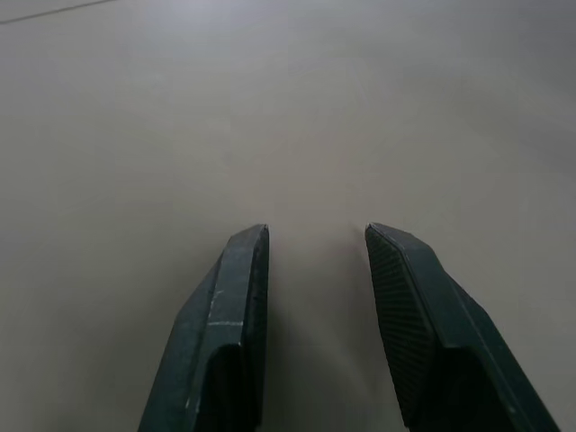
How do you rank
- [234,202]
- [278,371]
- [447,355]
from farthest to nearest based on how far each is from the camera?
1. [234,202]
2. [278,371]
3. [447,355]

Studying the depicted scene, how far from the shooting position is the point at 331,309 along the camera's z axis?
0.097 meters

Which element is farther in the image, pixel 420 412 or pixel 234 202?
pixel 234 202

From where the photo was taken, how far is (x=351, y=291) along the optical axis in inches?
3.94

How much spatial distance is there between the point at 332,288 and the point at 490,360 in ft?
0.157

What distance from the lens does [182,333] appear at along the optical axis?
62 millimetres

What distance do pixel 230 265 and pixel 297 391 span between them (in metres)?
0.035

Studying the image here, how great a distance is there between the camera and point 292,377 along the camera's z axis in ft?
0.281

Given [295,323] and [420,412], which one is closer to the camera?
[420,412]

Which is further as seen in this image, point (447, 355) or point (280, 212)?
point (280, 212)

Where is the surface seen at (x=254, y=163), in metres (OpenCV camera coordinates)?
(-0.011, -0.019, 0.124)

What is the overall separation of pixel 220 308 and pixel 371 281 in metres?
0.053

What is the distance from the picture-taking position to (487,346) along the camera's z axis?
0.058 m

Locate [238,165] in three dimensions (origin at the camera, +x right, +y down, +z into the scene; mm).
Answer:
(-16, -18, 123)

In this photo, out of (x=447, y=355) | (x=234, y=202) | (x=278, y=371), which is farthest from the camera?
(x=234, y=202)

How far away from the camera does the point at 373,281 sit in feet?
0.319

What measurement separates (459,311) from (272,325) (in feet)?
0.152

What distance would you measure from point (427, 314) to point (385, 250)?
2.4 centimetres

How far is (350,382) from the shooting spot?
87 mm

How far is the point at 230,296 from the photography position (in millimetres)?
67

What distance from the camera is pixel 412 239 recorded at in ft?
0.273

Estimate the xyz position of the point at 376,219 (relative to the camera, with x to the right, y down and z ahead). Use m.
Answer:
(0.029, 0.001, 0.114)
